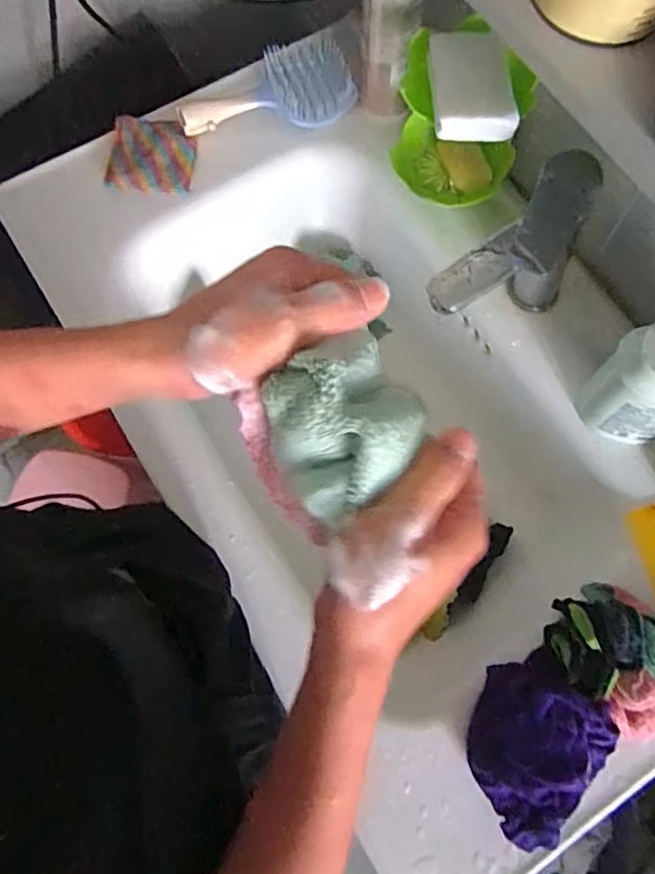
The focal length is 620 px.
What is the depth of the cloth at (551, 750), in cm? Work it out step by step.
Opposite edges: (593, 698), (507, 840)
True size parallel to the image plane ≈ 12.6 cm
Size in pixels = sqrt((593 - 507)^2 + (840 - 698)^2) = 166 px
Distance from the camera = focal length * true size / size in pixels = 620 * 12.6 / 166 = 47.1 cm
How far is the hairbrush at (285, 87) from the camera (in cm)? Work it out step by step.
Opposite edges: (179, 121), (352, 71)
True size parallel to the image plane ≈ 19.4 cm
Size in pixels = sqrt((352 - 179)^2 + (121 - 71)^2) = 180 px
Distance from the camera = focal length * true size / size in pixels = 620 * 19.4 / 180 = 66.8 cm
